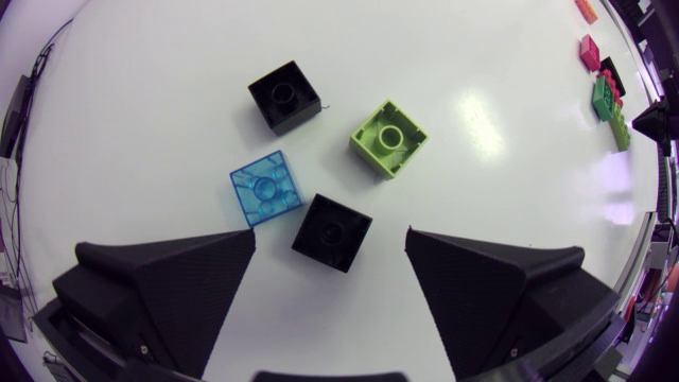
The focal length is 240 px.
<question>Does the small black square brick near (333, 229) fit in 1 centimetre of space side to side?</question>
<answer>No</answer>
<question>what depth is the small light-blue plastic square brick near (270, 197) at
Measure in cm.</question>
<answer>Approx. 12.3 centimetres</answer>
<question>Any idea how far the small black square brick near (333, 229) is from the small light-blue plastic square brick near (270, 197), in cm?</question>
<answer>Approx. 3.7 centimetres</answer>
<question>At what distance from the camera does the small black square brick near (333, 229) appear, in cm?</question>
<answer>Approx. 12.1 centimetres</answer>
